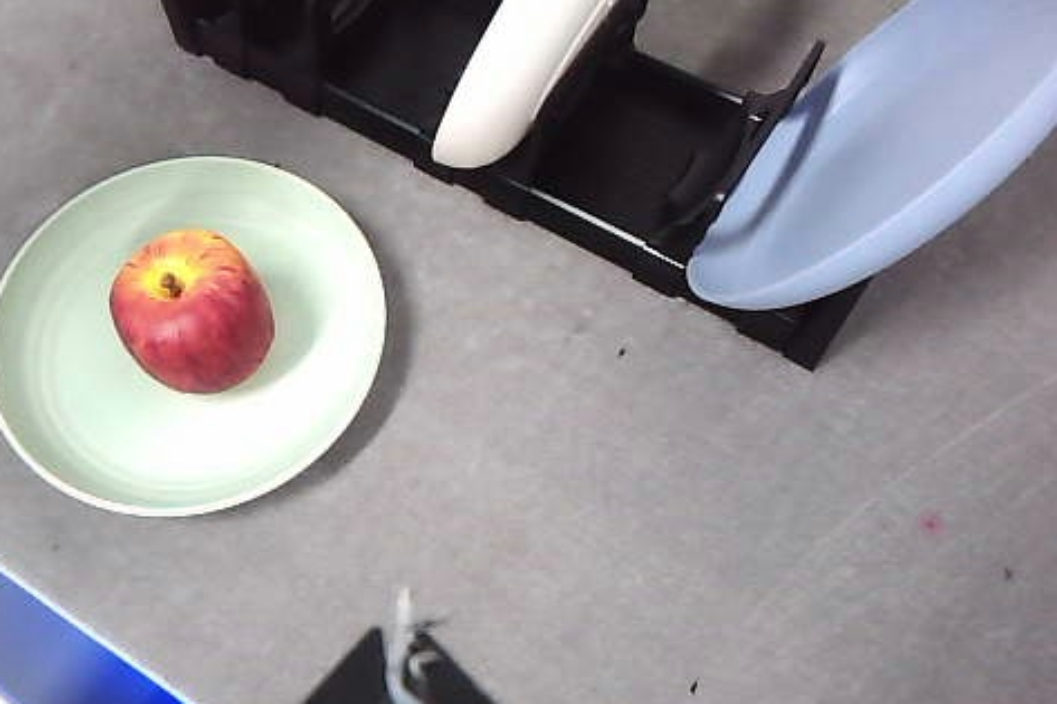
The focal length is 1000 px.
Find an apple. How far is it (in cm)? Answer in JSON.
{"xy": [191, 309], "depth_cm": 44.7}
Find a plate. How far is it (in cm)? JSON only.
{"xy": [305, 352], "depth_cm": 50.9}
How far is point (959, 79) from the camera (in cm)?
43.5
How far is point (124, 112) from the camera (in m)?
0.576
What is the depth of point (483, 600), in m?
0.460
